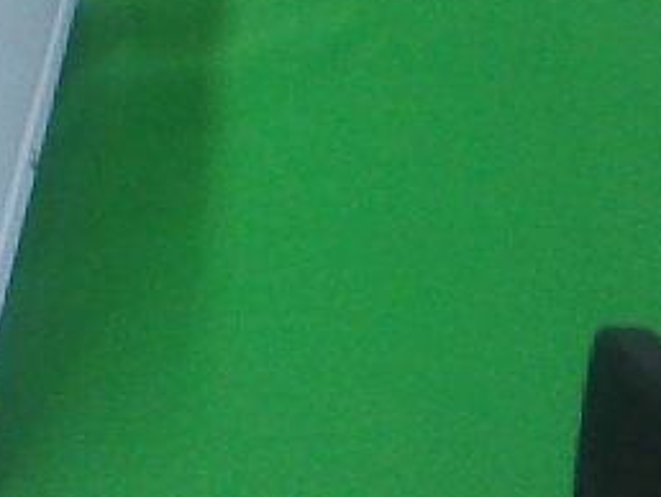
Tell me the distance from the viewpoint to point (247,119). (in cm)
Somewhere near 55 cm.
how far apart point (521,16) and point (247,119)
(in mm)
Approximately 144 mm.
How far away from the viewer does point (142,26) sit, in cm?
I'd say 59 cm.
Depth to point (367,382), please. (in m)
The depth is 0.46 m.
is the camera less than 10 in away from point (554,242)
No
